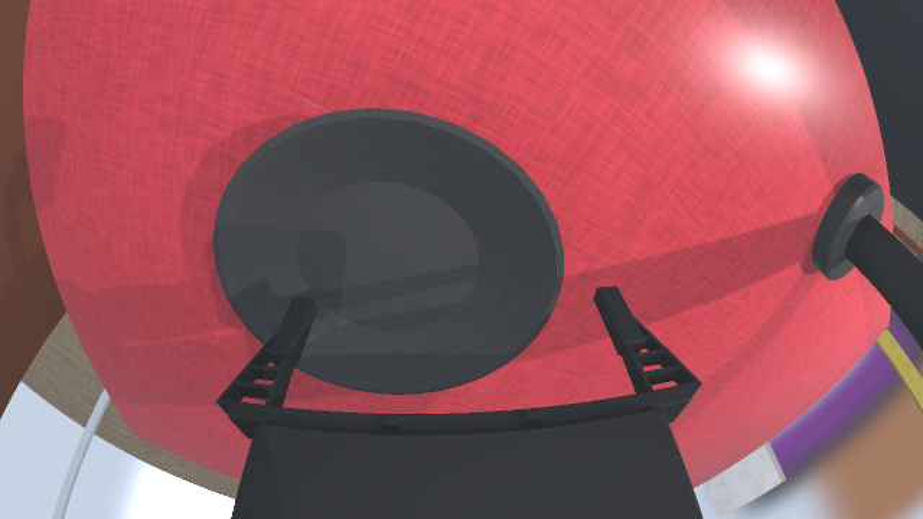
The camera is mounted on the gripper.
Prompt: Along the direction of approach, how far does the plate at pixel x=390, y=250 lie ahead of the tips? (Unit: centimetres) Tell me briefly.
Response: Around 2.7 centimeters to go.

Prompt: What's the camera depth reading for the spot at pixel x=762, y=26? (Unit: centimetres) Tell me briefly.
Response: Approximately 9.1 centimeters.

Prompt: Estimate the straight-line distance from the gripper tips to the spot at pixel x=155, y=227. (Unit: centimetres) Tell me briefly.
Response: The spot at pixel x=155, y=227 is 15.7 centimeters away.

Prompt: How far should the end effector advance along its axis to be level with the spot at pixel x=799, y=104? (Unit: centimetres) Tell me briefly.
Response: Around 3.5 centimeters forward.

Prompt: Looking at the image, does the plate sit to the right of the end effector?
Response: nope

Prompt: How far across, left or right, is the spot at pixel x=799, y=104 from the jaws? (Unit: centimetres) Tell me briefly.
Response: Approximately 18.2 centimeters to the right.

